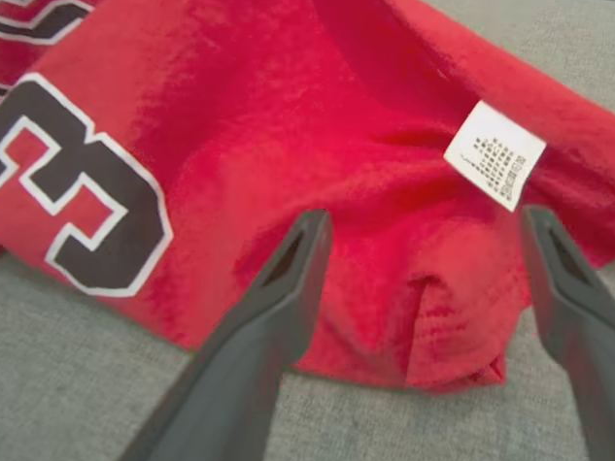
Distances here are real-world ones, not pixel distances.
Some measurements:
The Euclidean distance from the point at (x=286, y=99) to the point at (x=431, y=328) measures 11 cm.
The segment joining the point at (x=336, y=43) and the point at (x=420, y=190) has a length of 7 cm.
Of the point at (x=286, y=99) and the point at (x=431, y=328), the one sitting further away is the point at (x=286, y=99).
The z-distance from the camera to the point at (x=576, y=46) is 25 cm.
